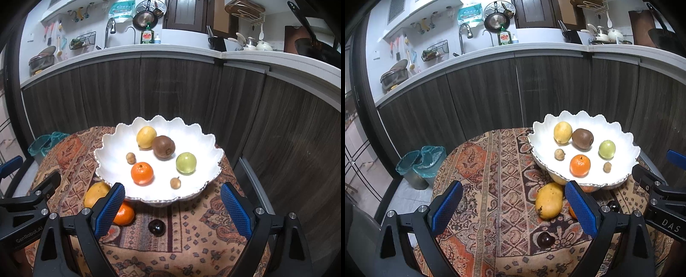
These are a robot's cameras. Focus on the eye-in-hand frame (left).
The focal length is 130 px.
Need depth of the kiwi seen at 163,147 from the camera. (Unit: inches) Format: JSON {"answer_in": 12.2}
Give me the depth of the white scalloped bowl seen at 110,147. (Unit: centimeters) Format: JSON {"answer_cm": 30.4}
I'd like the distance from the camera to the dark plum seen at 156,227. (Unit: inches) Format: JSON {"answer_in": 7.1}
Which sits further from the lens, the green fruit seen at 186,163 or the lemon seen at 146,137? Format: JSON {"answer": "lemon"}
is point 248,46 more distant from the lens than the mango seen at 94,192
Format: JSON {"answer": true}
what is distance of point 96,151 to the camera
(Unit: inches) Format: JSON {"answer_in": 9.8}
